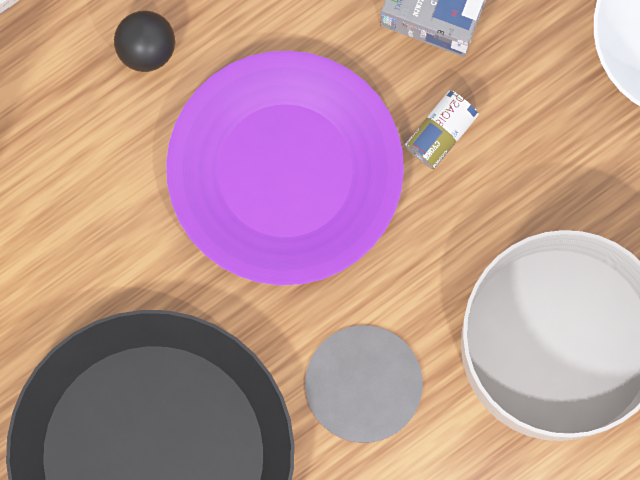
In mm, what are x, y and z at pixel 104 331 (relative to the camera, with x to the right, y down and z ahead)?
(-181, 77, 2355)

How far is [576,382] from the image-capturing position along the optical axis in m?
2.378

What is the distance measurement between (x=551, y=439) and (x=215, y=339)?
0.294 m

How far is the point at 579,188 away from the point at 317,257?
9.18 inches

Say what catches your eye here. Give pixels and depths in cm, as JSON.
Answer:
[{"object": "coaster", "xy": [363, 384], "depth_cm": 237.8}, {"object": "plate", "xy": [284, 168], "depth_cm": 240.3}]

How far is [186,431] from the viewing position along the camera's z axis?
7.788 ft

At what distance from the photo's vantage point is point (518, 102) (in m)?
2.414

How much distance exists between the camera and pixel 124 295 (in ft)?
7.850

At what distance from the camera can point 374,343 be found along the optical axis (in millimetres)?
2383

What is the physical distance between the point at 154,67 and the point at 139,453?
328 mm

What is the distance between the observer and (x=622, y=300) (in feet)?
7.832

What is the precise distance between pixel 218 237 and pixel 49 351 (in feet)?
0.569

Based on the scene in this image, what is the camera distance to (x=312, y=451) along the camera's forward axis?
2375 millimetres

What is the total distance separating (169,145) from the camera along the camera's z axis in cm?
238.8

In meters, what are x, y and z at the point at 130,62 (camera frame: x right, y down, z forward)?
(-0.161, -0.151, 2.380)
